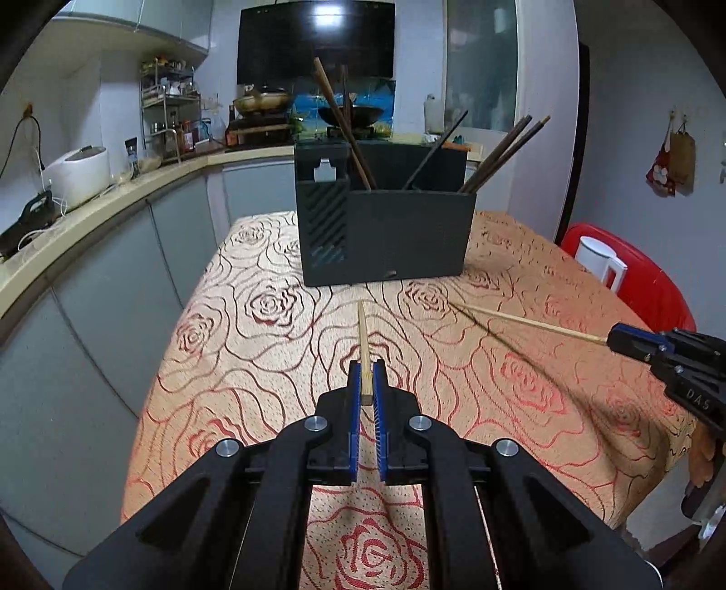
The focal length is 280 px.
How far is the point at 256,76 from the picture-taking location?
1.048 meters

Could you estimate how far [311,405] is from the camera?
0.201 m

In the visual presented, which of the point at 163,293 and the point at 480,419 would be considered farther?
the point at 163,293

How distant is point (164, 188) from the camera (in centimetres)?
67.1

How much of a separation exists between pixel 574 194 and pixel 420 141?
1454 mm

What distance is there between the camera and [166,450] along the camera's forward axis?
150 mm

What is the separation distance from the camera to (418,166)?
0.305 m

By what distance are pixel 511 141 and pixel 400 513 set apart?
0.371 m

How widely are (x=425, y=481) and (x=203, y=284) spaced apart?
363 mm

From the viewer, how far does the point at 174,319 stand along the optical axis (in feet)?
2.531

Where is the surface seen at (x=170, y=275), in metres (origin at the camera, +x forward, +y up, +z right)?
(0.753, 0.084, -0.625)

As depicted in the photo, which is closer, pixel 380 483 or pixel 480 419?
pixel 380 483

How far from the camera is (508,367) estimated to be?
231mm

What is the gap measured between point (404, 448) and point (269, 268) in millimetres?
341

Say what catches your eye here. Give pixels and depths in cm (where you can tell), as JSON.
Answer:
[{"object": "table", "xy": [254, 363], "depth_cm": 23.1}, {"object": "black utensil holder", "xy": [386, 238], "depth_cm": 31.1}, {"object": "white jug", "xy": [599, 266], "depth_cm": 58.1}, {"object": "rice cooker", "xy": [80, 173]}, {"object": "light wooden chopstick", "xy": [362, 334]}]

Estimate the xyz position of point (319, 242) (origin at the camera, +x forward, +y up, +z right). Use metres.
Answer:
(0.300, 0.064, -0.048)

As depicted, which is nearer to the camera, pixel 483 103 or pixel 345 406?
pixel 345 406

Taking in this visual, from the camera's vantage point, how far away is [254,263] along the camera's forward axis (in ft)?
1.245
